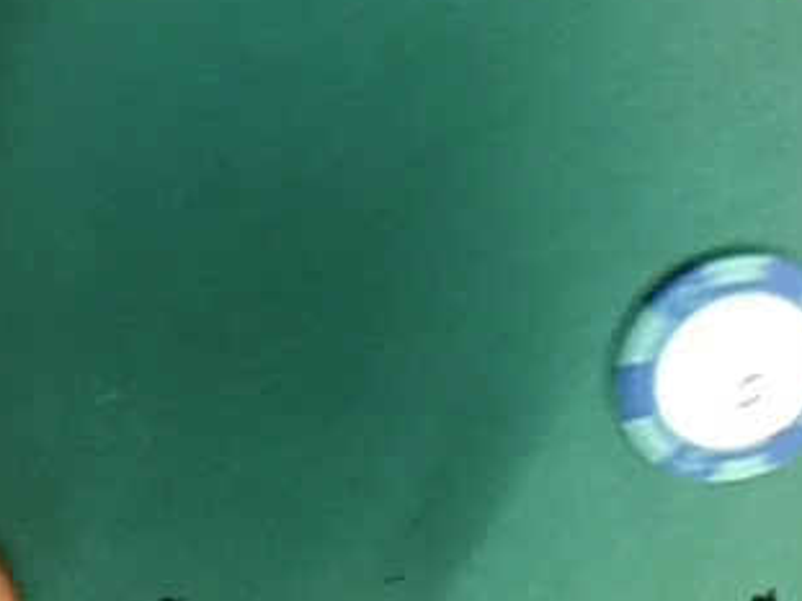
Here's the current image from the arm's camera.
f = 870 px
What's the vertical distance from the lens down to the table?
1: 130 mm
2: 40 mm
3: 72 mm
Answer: 1
